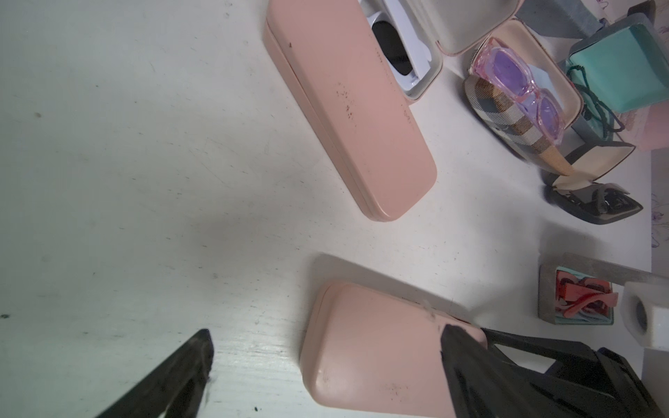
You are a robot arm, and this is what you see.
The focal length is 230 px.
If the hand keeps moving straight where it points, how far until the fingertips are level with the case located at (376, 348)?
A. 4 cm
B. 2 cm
A
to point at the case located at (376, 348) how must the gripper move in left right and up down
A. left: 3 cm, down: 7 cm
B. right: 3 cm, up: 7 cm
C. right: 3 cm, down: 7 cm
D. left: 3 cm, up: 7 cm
C
